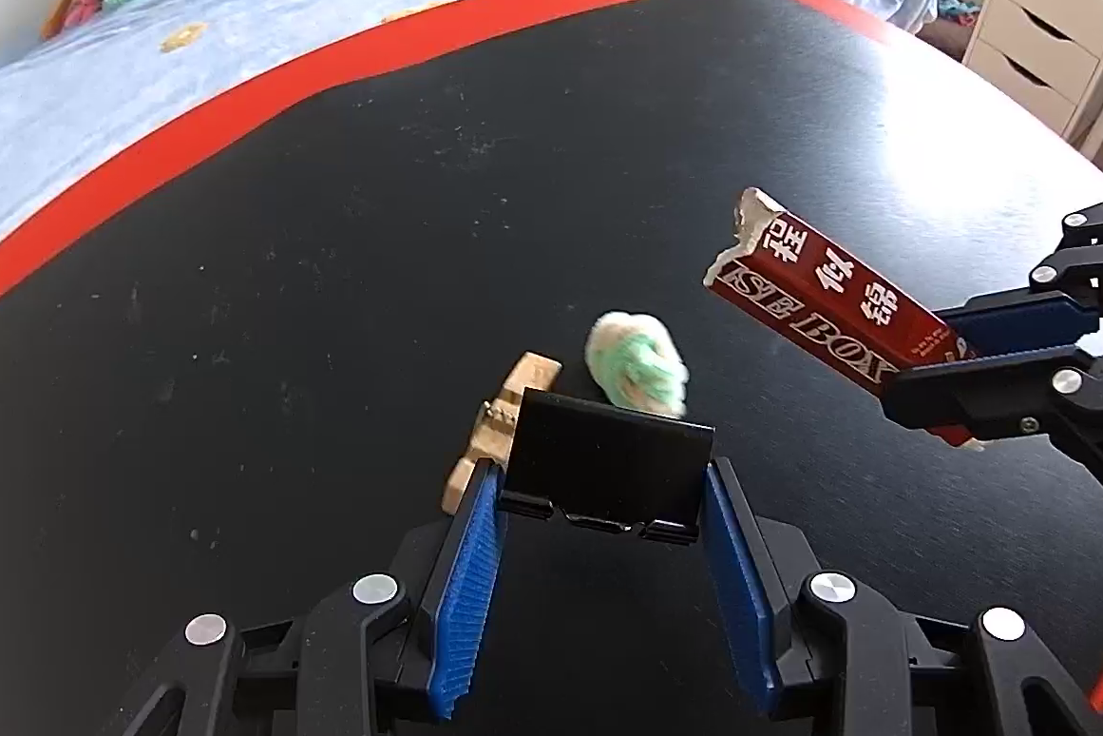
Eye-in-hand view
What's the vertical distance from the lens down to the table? 16.4 centimetres.
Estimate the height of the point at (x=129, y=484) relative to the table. 0.0 centimetres.
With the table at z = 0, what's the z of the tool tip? 3.7 centimetres.
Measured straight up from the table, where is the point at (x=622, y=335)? 2.0 centimetres.
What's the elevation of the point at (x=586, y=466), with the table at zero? 5.7 centimetres.
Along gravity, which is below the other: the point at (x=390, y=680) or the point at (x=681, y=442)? The point at (x=681, y=442).
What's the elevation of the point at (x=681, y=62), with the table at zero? 0.0 centimetres.
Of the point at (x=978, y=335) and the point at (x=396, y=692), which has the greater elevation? The point at (x=396, y=692).
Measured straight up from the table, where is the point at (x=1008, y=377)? 6.9 centimetres.
